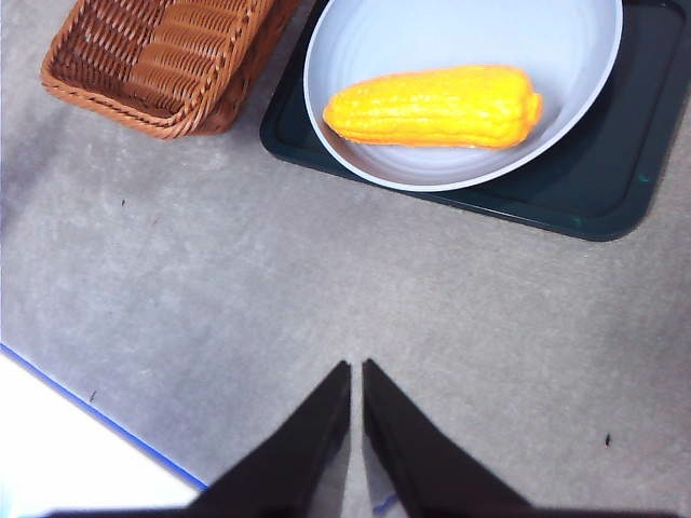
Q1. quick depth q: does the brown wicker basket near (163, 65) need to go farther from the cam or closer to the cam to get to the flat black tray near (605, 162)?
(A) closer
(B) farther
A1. A

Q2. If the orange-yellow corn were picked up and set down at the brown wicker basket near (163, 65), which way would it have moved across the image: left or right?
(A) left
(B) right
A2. A

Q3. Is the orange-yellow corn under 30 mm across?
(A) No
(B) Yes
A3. A

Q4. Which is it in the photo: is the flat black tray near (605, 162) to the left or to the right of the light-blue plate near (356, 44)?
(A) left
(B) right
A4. B

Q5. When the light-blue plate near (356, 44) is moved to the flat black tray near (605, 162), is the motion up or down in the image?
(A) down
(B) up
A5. A

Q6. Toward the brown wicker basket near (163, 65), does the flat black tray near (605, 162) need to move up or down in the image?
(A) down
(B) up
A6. B

